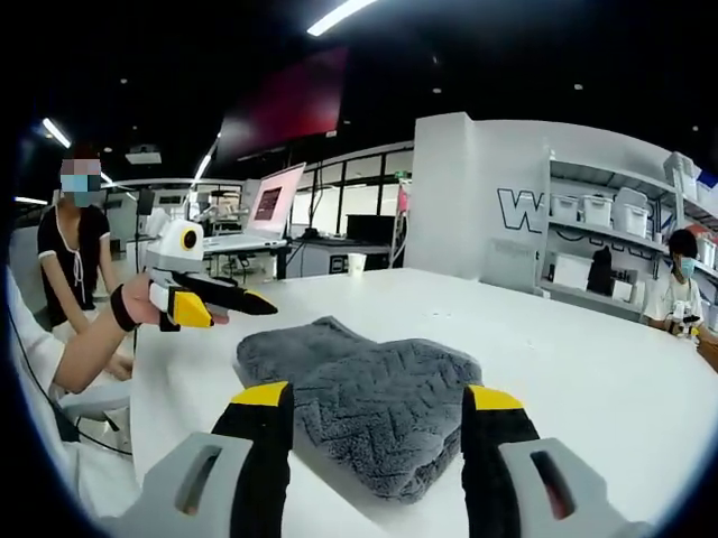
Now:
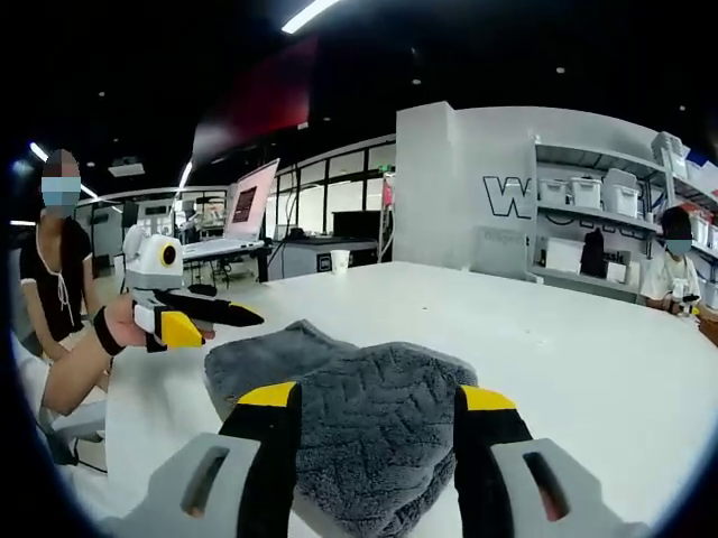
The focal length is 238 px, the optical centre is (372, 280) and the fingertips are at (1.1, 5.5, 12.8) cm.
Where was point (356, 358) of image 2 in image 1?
[381, 349]
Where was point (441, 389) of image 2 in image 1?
[452, 378]
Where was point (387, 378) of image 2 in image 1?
[408, 367]
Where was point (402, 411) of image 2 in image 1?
[421, 393]
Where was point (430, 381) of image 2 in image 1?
[443, 371]
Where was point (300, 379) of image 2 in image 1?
[334, 364]
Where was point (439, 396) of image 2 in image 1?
[450, 383]
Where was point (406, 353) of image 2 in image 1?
[424, 348]
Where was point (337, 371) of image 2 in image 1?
[365, 359]
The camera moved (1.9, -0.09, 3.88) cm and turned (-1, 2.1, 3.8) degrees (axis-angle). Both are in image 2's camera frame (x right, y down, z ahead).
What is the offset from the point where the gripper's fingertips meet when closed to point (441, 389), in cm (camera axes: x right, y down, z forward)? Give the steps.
In image 1: (452, 378)
Lens distortion: small
With the camera's turn undone = (452, 378) rotated by (1, -2.1, -3.8) degrees = (448, 367)
Parallax in y = 367 - 389 = -22 px
Pixels from centre = 367 - 280 = 87 px
Depth = (focal length · move down - pixels from centre · move ahead) / parallax = (238 · (-0.09) - 87 · 3.88) / (-22) = (-21.42 - 337.56) / (-22) = -358.98 / (-22) = 16.3 cm
Right of the camera ≈ 5.3 cm
Down from the camera ≈ 8.4 cm
From the fingertips = (right, down, depth) - fingertips = (5.3, 8.4, 16.3) - (1.1, 5.5, 12.8) = (4.2, 2.9, 3.5) cm
Would closing now pinch that exact spot? no
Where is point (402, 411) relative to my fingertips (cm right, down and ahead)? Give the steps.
In image 1: (421, 393)
Lens distortion: too large to triangulate
Depth ≈ 13.5 cm
Right of the camera ≈ 1.9 cm
Down from the camera ≈ 8.4 cm
From the fingertips = (right, down, depth) - fingertips = (1.9, 8.4, 13.5) - (1.1, 5.5, 12.8) = (0.8, 2.9, 0.7) cm
Would closing now pinch that exact spot? no
